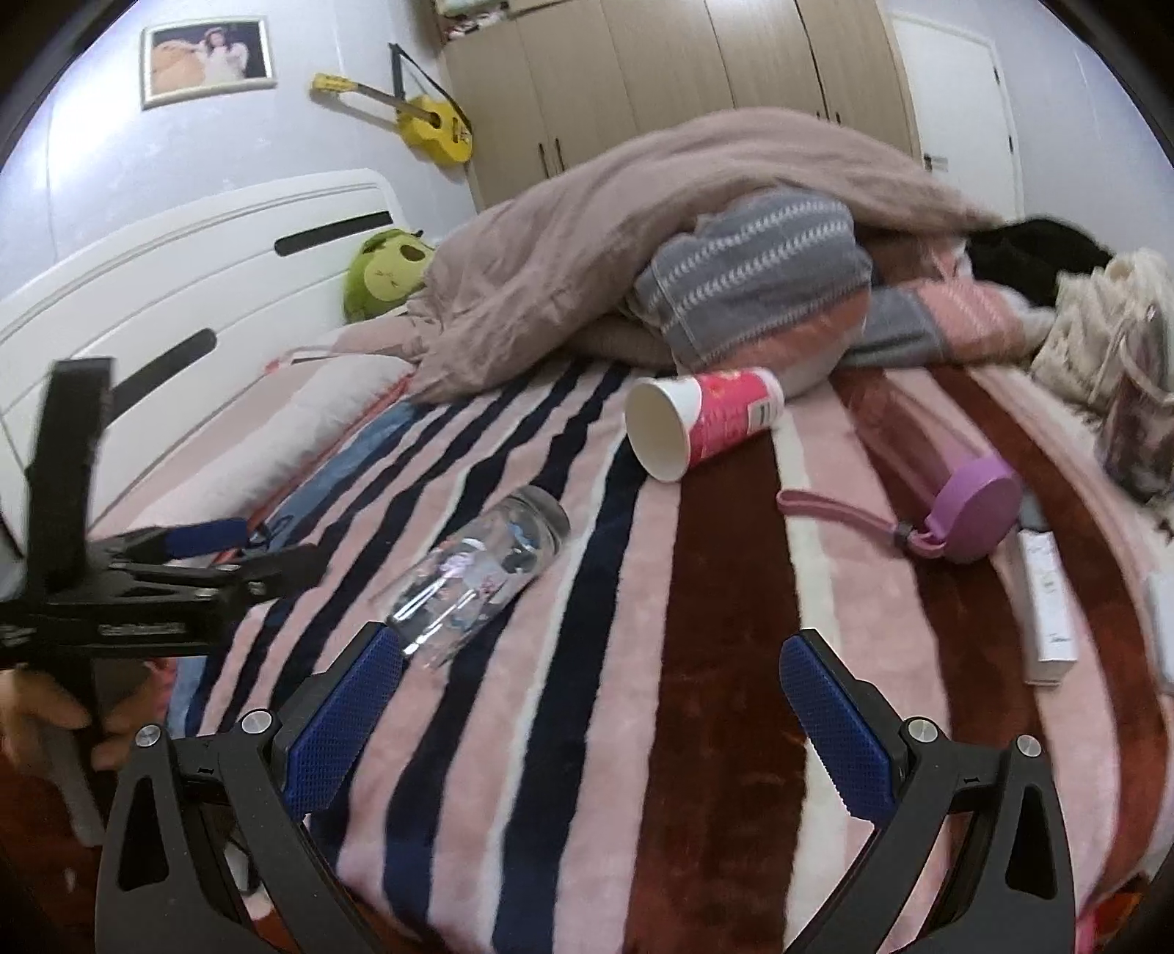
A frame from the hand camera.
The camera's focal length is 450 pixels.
**Question:** Which statement about distance from the camera is true: the paper cup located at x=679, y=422 is nearer or the green plush is nearer?
**Answer:** The paper cup is nearer

**Question:** Seen from the camera, does reaching the green plush from its left put the hand between the paper cup and the green plush?
**Answer:** No

**Question:** Moving the green plush which way, left or right, would make it less off-centre in the picture?
**Answer:** Right

